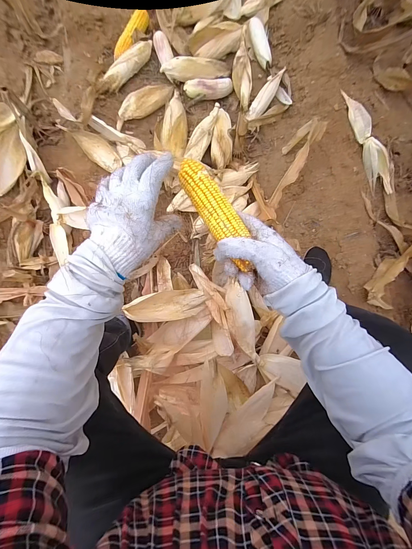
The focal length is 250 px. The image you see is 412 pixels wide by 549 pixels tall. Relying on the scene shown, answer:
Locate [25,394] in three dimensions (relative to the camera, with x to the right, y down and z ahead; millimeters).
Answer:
(-178, 118, 247)

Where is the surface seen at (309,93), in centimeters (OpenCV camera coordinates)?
(36.9, -64.8, 89.7)

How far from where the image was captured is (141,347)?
28.23 inches

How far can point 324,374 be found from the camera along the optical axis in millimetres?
339

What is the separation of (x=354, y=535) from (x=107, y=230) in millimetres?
386

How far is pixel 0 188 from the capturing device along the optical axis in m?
0.785

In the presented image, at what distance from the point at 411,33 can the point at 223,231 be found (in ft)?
3.645

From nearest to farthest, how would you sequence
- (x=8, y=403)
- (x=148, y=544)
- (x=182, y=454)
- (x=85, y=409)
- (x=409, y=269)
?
1. (x=148, y=544)
2. (x=8, y=403)
3. (x=85, y=409)
4. (x=182, y=454)
5. (x=409, y=269)

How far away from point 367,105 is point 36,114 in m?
1.187

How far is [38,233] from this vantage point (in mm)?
800

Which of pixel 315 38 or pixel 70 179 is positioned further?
pixel 315 38

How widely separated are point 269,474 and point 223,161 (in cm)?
78.2

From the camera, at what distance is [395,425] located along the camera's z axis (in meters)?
0.285

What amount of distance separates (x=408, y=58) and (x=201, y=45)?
73.9cm

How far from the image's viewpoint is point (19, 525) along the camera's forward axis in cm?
18.0

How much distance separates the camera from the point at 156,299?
76.5 centimetres

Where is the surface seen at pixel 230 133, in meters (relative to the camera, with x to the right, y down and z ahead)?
(0.079, -0.455, 0.812)

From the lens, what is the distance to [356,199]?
835 millimetres

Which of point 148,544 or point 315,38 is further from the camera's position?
point 315,38

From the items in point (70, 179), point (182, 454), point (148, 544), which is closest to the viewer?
point (148, 544)

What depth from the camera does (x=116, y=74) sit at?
2.773 feet

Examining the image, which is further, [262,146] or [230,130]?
[262,146]

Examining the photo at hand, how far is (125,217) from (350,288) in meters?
0.754
